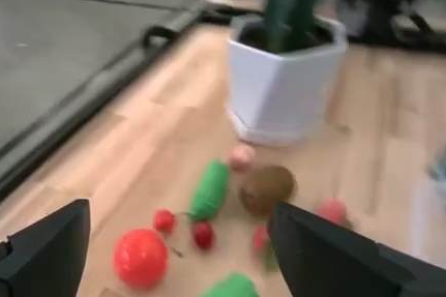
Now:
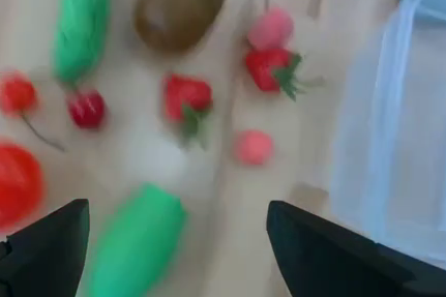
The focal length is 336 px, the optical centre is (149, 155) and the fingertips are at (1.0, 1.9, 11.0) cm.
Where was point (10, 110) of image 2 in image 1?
[159, 228]
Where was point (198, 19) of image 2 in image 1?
[277, 194]
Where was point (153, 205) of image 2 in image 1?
[231, 284]
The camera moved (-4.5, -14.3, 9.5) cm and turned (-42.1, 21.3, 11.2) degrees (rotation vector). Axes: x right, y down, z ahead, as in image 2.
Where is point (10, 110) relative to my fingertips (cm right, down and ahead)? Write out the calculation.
In image 1: (159, 228)
Lens distortion: small
With the camera's turn undone = (159, 228) rotated by (42.1, -21.3, -11.2) degrees = (5, -32)
Shift in y = -32 - 110 = -142 px
Pixels from centre = -32 - 155 = -187 px
Depth = (focal length * move down - pixels from centre * move ahead) / shift = (336 * (-14.3) - (-187) * 9.5) / (-142) = (-4804.8 - (-1776.5)) / (-142) = -3028.3 / (-142) = 21.3 cm
Right of the camera = (x - centre x) * depth / focal length = (10 - 149) * 21.3 / 336 = -8.8 cm
Down from the camera = (y - centre y) * depth / focal length = (110 - 155) * 21.3 / 336 = -2.9 cm
From the fingertips = (right, down, depth) - fingertips = (-8.8, -2.9, 21.3) - (1.0, 1.9, 11.0) = (-9.8, -4.8, 10.3) cm
Between the fingers? no
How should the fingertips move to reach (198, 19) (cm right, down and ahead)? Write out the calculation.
In image 1: (277, 194)
Lens distortion: small
With the camera's turn undone = (277, 194) rotated by (42.1, -21.3, -11.2) degrees = (133, -98)
Shift in y = -98 - 19 = -117 px
Pixels from centre = -98 - 155 = -253 px
Depth = (focal length * move down - pixels from centre * move ahead) / shift = (336 * (-14.3) - (-253) * 9.5) / (-117) = (-4804.8 - (-2403.5)) / (-117) = -2401.3 / (-117) = 20.5 cm
Right of the camera = (x - centre x) * depth / focal length = (198 - 149) * 20.5 / 336 = 3.0 cm
Down from the camera = (y - centre y) * depth / focal length = (19 - 155) * 20.5 / 336 = -8.3 cm
From the fingertips = (right, down, depth) - fingertips = (3.0, -8.3, 20.5) - (1.0, 1.9, 11.0) = (2.0, -10.2, 9.5) cm
Between the fingers? no
